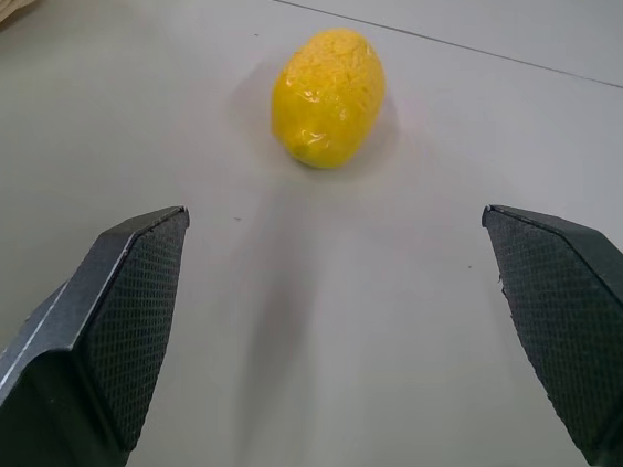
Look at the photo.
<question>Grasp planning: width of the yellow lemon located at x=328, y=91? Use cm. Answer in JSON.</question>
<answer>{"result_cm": 4.6}</answer>
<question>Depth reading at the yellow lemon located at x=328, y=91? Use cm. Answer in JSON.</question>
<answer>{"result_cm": 18.1}</answer>
